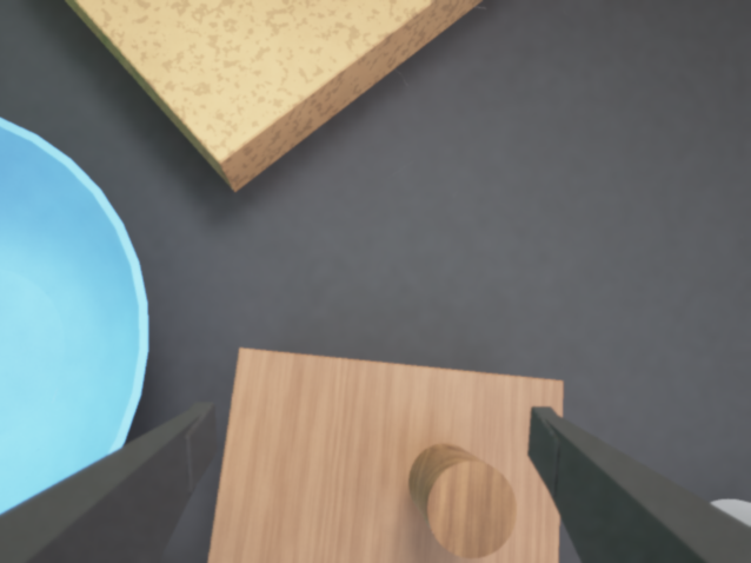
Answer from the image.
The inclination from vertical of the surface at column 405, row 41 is 0°.
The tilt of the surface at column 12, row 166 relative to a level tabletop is 58°.
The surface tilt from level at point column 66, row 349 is 7°.
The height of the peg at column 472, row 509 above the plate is 3.3 cm.
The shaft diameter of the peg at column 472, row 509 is 2.7 cm.
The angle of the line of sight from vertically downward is 11°.
